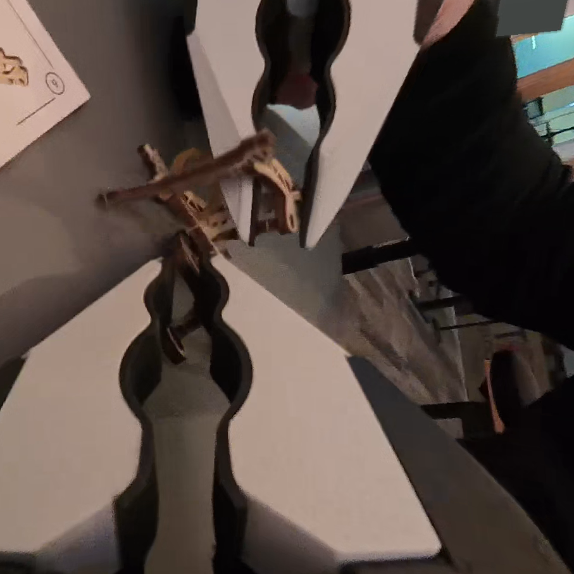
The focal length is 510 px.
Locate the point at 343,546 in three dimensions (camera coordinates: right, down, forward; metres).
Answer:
(0.006, 0.033, 0.065)

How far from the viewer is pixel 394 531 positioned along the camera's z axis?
0.07m

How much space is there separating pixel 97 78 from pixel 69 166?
1.50 inches

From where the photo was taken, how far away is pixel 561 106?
5256mm

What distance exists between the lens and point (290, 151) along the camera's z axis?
1.017 ft

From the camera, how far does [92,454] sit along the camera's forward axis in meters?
0.07

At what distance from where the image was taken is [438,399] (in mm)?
4110

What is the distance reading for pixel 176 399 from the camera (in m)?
0.16

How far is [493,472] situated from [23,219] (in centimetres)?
33.2

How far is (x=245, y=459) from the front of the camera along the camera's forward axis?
0.243ft

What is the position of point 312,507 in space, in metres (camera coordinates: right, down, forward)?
(0.003, 0.030, 0.069)

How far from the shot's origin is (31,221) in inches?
4.85

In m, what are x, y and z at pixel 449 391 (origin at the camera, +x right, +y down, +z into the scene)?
(1.278, 0.890, 4.529)

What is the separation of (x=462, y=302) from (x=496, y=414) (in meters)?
4.41

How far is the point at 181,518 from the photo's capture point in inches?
6.05
